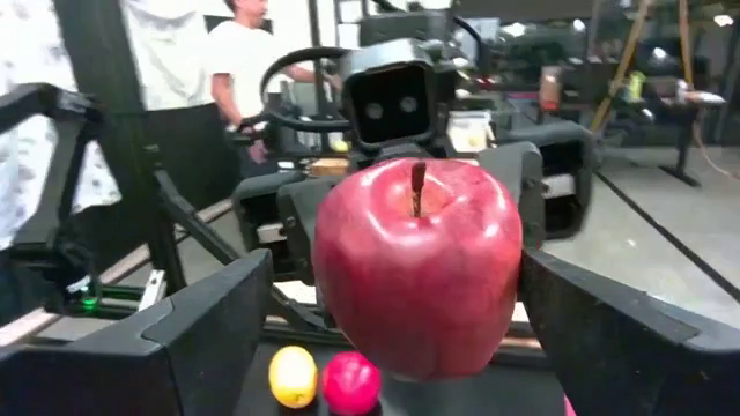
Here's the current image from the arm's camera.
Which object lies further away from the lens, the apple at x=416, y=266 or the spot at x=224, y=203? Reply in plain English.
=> Given the apple at x=416, y=266 and the spot at x=224, y=203, the farther one from the lens is the spot at x=224, y=203.
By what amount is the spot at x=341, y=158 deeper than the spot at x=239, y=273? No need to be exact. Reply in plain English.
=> How much farther the spot at x=341, y=158 is than the spot at x=239, y=273 from the camera: 155 cm.
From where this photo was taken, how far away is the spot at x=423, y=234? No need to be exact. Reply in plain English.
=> As far as I can tell, the spot at x=423, y=234 is 10 cm from the camera.
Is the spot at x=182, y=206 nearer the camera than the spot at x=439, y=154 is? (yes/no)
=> No.
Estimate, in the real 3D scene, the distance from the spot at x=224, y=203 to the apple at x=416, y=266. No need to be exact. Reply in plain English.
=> In the real scene, the spot at x=224, y=203 and the apple at x=416, y=266 are separated by 369 cm, point to point.
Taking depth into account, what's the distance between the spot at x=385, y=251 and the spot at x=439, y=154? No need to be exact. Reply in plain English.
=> As the crow flies, the spot at x=385, y=251 to the spot at x=439, y=154 is 12 cm.
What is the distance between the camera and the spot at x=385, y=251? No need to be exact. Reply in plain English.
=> The spot at x=385, y=251 appears at a camera distance of 10 cm.
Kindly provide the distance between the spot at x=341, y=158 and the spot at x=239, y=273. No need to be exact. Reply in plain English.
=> The 3D distance between the spot at x=341, y=158 and the spot at x=239, y=273 comes to 157 cm.
